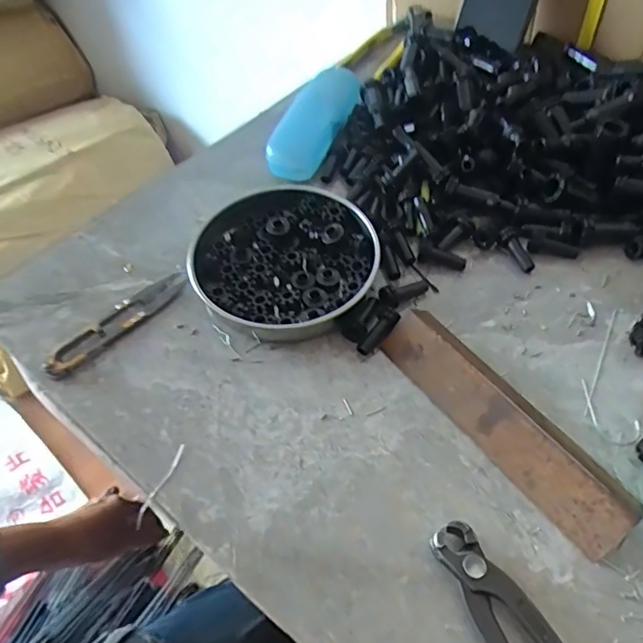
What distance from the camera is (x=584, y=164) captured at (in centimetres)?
46.7

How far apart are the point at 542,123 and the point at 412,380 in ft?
0.852

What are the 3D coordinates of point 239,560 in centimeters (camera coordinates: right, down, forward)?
(-4.7, 13.7, 31.8)

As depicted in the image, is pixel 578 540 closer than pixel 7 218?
Yes

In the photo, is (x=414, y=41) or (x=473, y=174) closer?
(x=473, y=174)

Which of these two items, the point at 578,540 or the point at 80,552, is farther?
the point at 80,552

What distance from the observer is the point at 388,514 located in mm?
331

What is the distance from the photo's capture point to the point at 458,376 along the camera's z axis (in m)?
0.361

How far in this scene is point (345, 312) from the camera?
38.7 centimetres

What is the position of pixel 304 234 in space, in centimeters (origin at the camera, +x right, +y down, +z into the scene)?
(-1.4, -7.0, 44.8)

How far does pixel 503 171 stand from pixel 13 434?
4.013ft

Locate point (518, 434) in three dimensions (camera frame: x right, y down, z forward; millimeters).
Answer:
(120, 69, 336)

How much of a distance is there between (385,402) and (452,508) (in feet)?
0.262

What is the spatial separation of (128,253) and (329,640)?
13.07 inches

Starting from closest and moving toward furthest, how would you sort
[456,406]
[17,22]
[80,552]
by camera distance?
[456,406], [80,552], [17,22]

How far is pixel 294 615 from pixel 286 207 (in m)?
0.304

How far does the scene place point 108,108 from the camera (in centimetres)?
141.0

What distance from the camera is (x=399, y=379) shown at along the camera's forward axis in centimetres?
38.9

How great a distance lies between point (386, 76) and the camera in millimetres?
585

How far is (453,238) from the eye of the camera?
45.1cm

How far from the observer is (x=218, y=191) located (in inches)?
18.95

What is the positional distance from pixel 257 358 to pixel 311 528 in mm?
128

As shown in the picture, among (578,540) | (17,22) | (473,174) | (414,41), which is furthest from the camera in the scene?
(17,22)
